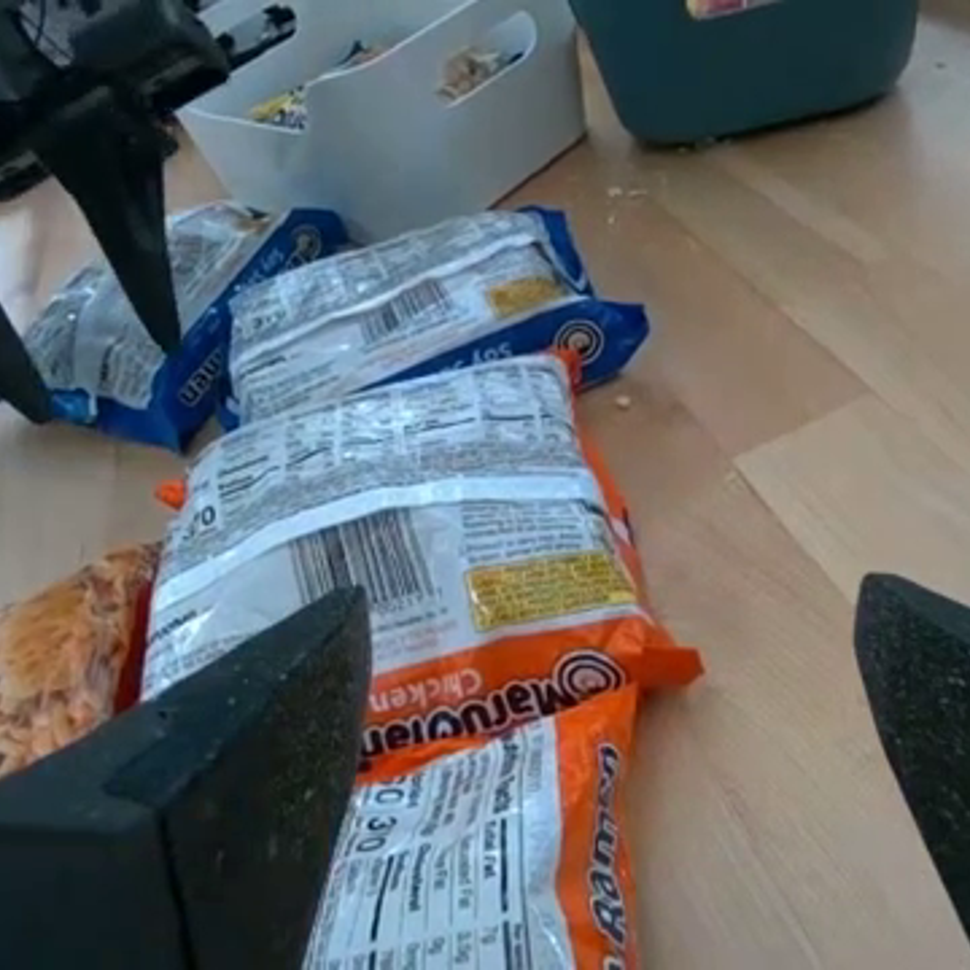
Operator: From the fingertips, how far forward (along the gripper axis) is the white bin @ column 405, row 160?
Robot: 0.285 m.
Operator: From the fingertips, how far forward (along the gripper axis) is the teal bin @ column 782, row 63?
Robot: 0.298 m.
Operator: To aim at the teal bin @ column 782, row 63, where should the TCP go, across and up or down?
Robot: Right 0.094 m and up 0.097 m.
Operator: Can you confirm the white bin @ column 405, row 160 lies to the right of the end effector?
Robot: No.
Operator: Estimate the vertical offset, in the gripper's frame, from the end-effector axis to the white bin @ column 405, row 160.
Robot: Up 0.059 m.
